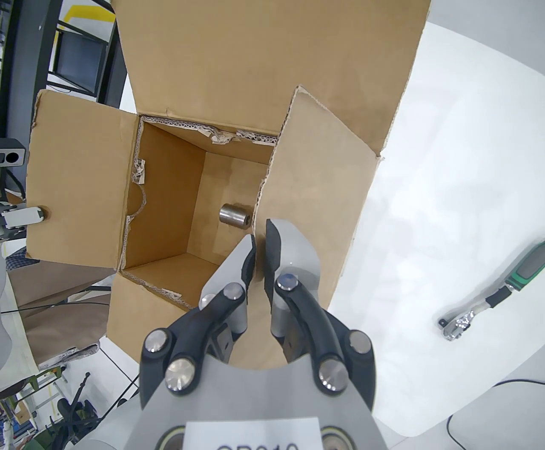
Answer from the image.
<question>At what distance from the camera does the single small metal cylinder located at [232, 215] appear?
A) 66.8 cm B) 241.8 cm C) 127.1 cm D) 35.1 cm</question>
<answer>D</answer>
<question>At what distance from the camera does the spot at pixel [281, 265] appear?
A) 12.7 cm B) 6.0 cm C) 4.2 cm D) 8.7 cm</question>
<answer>D</answer>
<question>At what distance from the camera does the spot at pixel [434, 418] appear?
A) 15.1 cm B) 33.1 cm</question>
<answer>B</answer>
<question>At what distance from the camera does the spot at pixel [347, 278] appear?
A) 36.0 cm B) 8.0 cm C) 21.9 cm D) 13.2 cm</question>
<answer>A</answer>
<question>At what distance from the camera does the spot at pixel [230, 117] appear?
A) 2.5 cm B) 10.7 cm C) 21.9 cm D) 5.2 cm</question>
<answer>C</answer>
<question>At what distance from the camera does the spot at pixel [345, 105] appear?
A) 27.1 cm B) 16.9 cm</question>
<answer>B</answer>
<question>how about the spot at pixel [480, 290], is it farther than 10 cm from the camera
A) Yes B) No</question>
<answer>A</answer>
